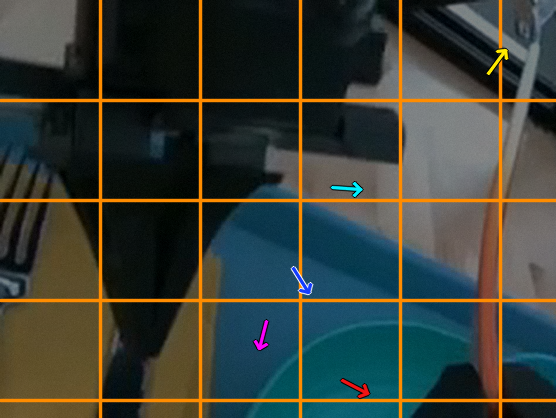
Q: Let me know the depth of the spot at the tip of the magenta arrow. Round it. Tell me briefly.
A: Its depth is about 0.36 metres.
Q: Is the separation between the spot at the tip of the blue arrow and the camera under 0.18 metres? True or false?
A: false
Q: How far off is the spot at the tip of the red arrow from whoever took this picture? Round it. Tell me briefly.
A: I'd estimate 0.36 metres.
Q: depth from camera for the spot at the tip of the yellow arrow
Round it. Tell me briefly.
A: 0.79 metres, roughly.
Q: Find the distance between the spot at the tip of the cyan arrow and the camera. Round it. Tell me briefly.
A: I'd estimate 0.50 metres.
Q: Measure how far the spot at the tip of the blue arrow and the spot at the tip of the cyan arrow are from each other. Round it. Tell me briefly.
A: Roughly 0.12 metres in a straight line.
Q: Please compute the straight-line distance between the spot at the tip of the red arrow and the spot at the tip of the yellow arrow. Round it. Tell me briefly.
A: Roughly 0.54 metres in a straight line.
